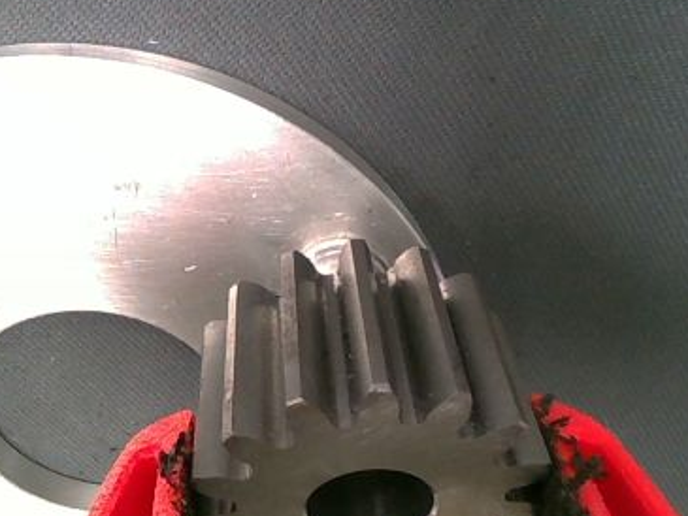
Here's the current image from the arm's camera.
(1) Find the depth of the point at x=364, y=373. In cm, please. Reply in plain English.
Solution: Measured from the camera, the point at x=364, y=373 is 7.7 cm away.
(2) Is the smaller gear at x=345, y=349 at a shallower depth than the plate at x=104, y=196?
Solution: yes
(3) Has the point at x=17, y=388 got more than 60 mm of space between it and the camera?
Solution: yes
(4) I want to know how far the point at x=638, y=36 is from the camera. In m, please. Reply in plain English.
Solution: From the lens, the point at x=638, y=36 is about 0.111 m away.
